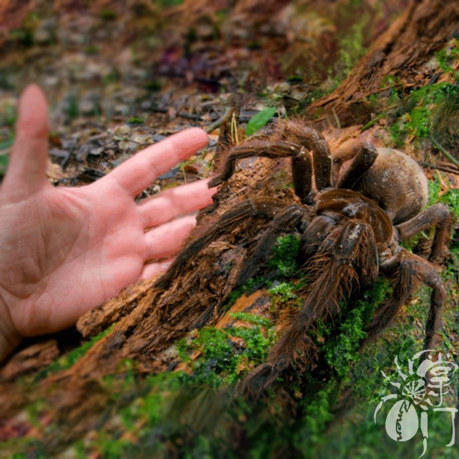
Compute the depth of the surface at (46, 109) in camera coordinates.
A. 0.131 m
B. 0.235 m
B
Let me know the depth of the large hairy spider.
A. 0.607 m
B. 1.073 m
C. 0.195 m
D. 0.344 m
D
Any idea how far the surface at (46, 109) is from the surface at (405, 98)?
A. 0.090 m
B. 0.151 m
C. 0.253 m
D. 0.423 m
C
the depth at the surface at (174, 6)?
A. 0.261 m
B. 0.511 m
A
